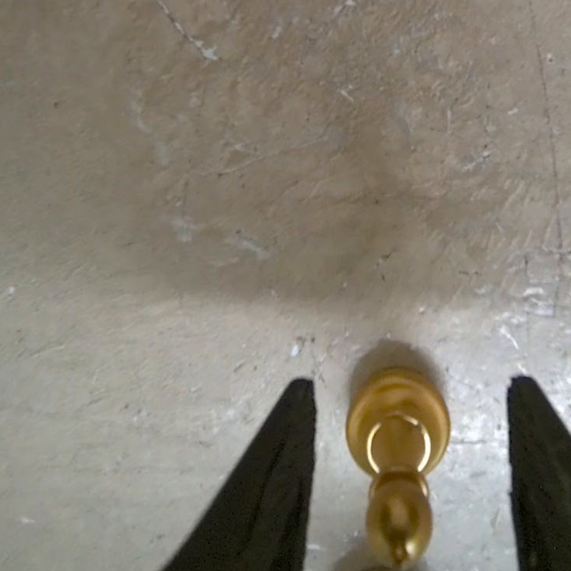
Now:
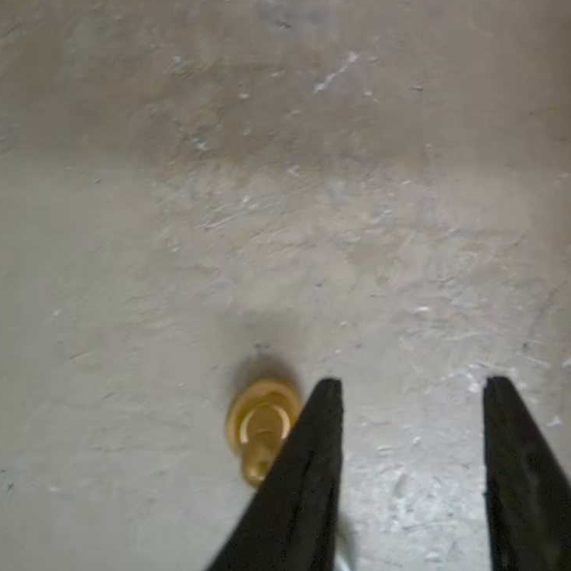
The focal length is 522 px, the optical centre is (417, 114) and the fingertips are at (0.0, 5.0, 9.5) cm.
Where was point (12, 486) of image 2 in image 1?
out of view
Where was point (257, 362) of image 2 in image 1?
[299, 360]
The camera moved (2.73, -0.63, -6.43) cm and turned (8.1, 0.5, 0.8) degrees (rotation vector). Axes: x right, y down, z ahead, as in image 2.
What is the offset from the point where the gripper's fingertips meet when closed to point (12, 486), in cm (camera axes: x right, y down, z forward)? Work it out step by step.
Match in image 1: out of view, so can't triangulate
Depth ≈ 18.0 cm
Right of the camera ≈ -14.0 cm
Down from the camera ≈ 12.1 cm
Offset = (right, down, depth) - fingertips = (-14.0, 12.1, 18.0) - (0.0, 5.0, 9.5) = (-14.0, 7.1, 8.5) cm
Between the fingers? no
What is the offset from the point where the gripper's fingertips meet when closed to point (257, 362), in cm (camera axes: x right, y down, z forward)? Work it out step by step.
Match in image 1: (299, 360)
Lens distortion: small
With the camera's turn undone = (299, 360) rotated by (-8.1, -0.5, -0.8) degrees = (288, 460)
Disparity in y = 460 - 362 = 98 px
Pixels from centre = 460 - 114 = 346 px
Depth = (focal length × move down - pixels from centre × move ahead) / disparity = (522 × (-0.63) - 346 × (-6.43)) / 98 = (-328.86 - (-2224.78)) / 98 = 1895.92 / 98 = 19.3 cm
Right of the camera ≈ -5.9 cm
Down from the camera ≈ 8.6 cm
Offset = (right, down, depth) - fingertips = (-5.9, 8.6, 19.3) - (0.0, 5.0, 9.5) = (-5.9, 3.6, 9.8) cm
Between the fingers? no
